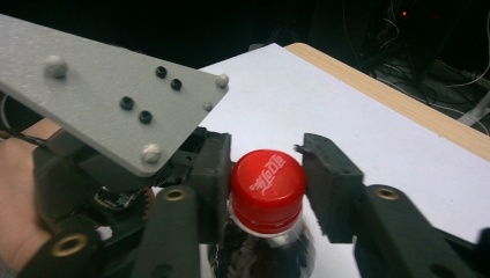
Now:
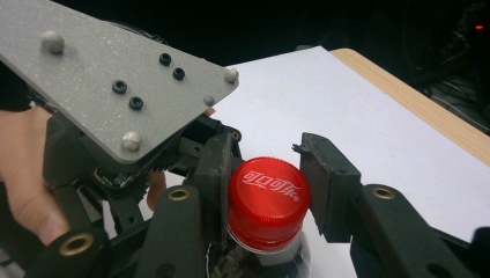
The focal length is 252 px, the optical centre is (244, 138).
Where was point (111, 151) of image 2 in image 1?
[133, 166]
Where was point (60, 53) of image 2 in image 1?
[63, 77]
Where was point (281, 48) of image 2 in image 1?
[234, 48]
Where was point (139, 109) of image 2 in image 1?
[149, 122]
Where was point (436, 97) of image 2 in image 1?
[380, 79]
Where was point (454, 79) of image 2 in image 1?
[392, 61]
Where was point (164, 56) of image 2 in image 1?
[160, 68]
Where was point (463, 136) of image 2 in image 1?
[410, 109]
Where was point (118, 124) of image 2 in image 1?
[130, 139]
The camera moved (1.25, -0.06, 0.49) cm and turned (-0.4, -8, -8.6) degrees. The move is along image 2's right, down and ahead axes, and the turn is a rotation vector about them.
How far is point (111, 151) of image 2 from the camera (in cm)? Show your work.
Same point in image 1: (133, 166)
Lens distortion: small
With the camera's turn undone = (133, 166) rotated by (0.4, 8, 8.6) degrees = (170, 149)
Disparity in x = 170 - 111 = 59 px
Pixels from centre = 170 - 244 = -74 px
Depth = (focal length * move right - pixels from centre * move ahead) / disparity = (252 * 1.25 - (-74) * 0.49) / 59 = (315 - (-36.26)) / 59 = 351.26 / 59 = 6.0 cm
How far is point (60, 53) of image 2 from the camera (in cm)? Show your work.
Same point in image 1: (63, 77)
Lens distortion: small
With the camera's turn undone = (63, 77) rotated by (0.4, 8, 8.6) degrees = (121, 58)
Disparity in x = 121 - 60 = 61 px
Pixels from centre = 121 - 244 = -123 px
Depth = (focal length * move right - pixels from centre * move ahead) / disparity = (252 * 1.25 - (-123) * 0.49) / 61 = (315 - (-60.27)) / 61 = 375.27 / 61 = 6.2 cm
